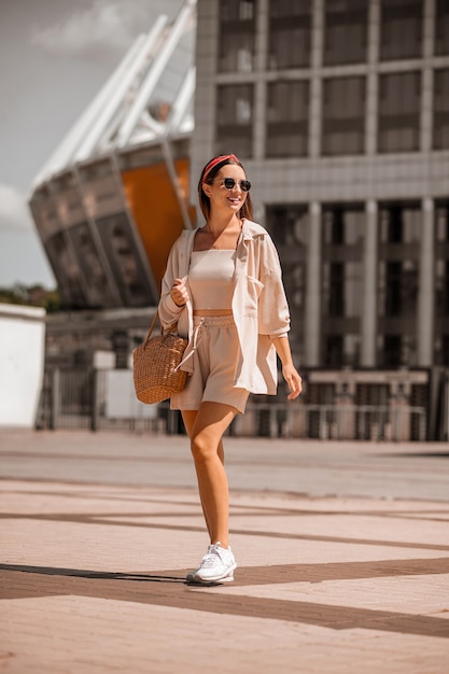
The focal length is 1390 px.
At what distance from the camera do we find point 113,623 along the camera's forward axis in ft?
16.6

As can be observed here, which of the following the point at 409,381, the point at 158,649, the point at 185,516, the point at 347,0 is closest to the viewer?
the point at 158,649

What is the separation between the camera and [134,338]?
74.1 metres

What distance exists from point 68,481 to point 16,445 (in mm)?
12374

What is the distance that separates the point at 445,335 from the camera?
65312 millimetres

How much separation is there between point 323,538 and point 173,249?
9.92 ft

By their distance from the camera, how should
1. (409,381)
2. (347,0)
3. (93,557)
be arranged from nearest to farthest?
(93,557), (409,381), (347,0)

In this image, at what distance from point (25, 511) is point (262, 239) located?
4.97m

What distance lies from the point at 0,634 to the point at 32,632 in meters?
0.12

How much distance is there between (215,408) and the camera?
6.68 metres

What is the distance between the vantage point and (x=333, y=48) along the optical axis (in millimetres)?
64500

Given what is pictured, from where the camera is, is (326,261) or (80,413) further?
(326,261)

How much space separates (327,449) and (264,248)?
25.3 m

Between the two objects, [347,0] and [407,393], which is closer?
[407,393]

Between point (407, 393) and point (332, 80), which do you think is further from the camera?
point (332, 80)

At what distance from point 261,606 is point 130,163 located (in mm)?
73618

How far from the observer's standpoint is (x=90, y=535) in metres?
9.08

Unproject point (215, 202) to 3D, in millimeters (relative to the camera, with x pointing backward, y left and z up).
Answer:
(-6984, 43, 671)

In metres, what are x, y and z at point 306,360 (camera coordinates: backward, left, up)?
(-66.19, -3.88, -1.10)

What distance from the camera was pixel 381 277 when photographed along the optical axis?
2640 inches

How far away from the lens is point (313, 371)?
4175 centimetres

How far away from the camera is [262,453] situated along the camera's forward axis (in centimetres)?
2778

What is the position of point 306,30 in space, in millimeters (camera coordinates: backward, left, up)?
(-64562, -3789, 14183)
